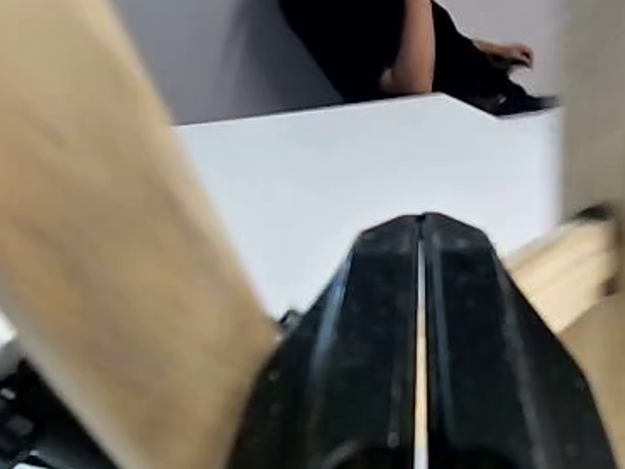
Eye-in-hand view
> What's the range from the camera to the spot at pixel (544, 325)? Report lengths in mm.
Maybe 61 mm.
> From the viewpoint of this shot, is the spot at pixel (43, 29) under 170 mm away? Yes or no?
Yes.
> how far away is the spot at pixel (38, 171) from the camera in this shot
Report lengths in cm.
Close to 7.1 cm.
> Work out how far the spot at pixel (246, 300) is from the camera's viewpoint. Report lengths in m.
The camera is 0.080 m from the spot at pixel (246, 300).
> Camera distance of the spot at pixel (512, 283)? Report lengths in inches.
Roughly 2.6 in from the viewpoint.
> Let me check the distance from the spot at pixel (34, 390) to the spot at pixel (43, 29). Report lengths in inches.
5.5 in
